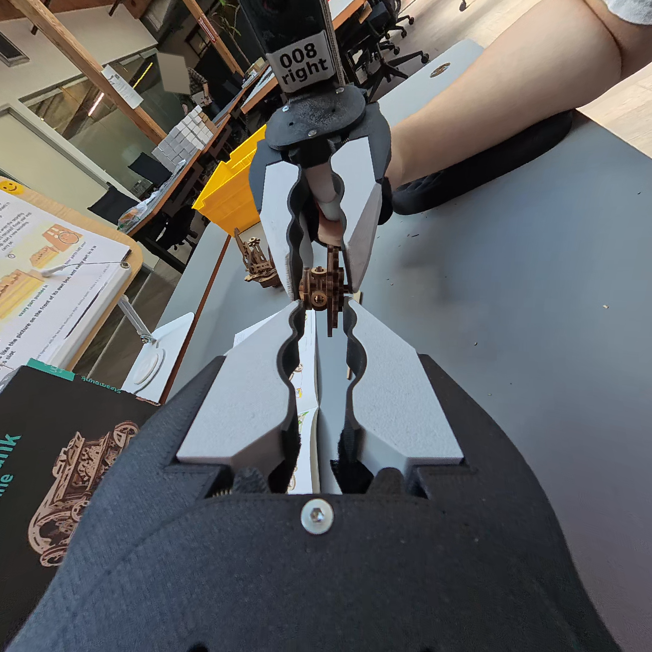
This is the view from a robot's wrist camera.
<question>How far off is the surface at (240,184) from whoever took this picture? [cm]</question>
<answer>~53.1cm</answer>
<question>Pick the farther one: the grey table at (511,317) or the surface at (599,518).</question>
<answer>The grey table at (511,317)</answer>
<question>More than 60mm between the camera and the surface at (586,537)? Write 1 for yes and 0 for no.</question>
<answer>1</answer>
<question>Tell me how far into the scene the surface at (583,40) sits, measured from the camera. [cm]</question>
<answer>~21.9cm</answer>
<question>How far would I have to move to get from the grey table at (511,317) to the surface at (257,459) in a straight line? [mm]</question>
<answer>~209mm</answer>
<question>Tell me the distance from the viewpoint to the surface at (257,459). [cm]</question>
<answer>~6.7cm</answer>
